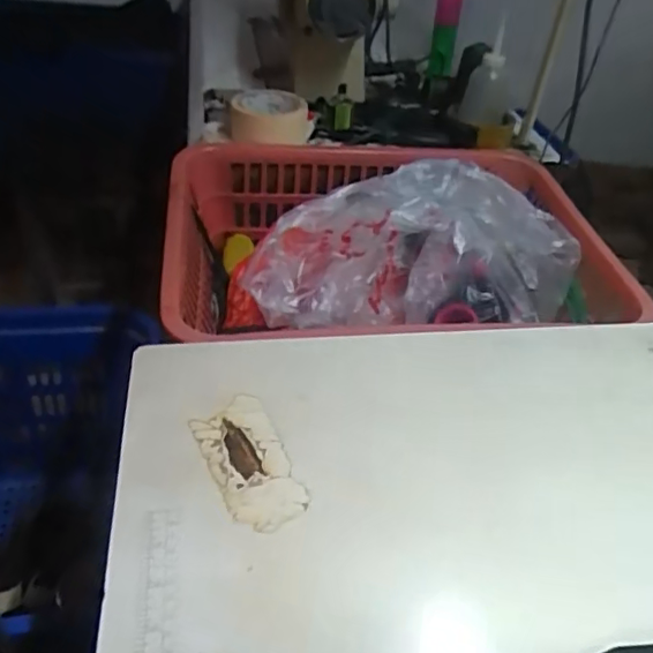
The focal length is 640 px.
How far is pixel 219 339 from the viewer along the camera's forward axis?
0.540 meters

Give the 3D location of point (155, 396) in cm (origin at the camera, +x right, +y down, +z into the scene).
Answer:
(-12.5, 5.1, 47.2)

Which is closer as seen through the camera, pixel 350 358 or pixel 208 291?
pixel 350 358

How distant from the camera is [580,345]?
1.769 feet

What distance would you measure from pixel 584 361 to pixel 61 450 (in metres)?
0.747

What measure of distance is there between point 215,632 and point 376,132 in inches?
27.49

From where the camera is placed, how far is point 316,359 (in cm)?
52.3

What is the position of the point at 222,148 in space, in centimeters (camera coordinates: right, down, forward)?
(-13.0, -22.2, 80.4)

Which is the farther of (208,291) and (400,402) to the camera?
(208,291)

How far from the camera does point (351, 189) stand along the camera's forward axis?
0.684 metres

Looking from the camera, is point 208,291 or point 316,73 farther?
point 316,73

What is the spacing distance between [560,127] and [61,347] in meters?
0.735

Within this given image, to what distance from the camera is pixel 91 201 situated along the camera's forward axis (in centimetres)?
145.5

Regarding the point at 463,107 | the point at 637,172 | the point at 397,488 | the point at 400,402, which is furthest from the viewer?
the point at 637,172

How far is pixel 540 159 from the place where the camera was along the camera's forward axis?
87.2 cm

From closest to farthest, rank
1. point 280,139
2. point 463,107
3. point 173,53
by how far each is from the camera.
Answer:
point 280,139
point 463,107
point 173,53

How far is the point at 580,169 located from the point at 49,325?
6.022 ft

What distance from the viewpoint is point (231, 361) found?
517 millimetres

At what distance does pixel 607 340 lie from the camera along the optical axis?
548 mm

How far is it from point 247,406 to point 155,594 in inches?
5.95

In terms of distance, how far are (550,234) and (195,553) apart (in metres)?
0.444

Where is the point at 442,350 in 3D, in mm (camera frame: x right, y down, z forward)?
(95, 19, 530)

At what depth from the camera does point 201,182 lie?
31.85 inches
